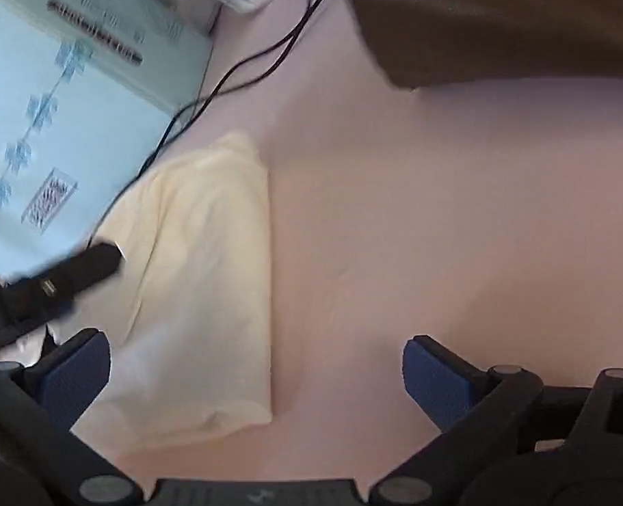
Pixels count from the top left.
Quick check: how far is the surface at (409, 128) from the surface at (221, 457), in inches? 6.7 in.
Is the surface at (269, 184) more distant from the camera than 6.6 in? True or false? True.
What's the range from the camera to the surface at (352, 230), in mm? 223 mm.
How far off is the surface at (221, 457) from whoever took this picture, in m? 0.213 m.
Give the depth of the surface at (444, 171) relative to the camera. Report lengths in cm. 19.8 cm.
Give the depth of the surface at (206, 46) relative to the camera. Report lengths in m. 0.595 m.
